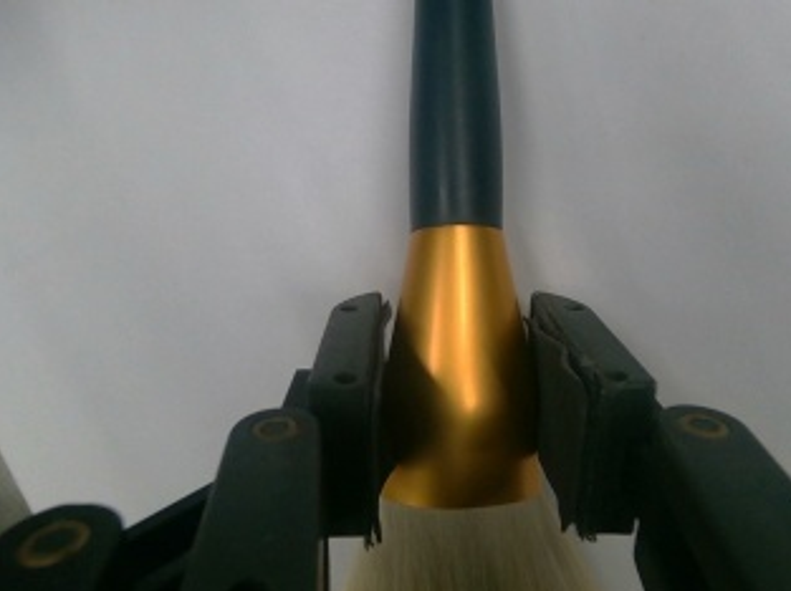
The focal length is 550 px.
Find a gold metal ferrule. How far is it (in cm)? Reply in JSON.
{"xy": [458, 390], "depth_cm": 8.3}
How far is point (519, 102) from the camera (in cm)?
11.3
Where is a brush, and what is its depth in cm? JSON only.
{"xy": [476, 549], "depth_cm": 8.2}
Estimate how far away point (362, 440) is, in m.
0.069
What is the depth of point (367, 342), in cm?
8.0
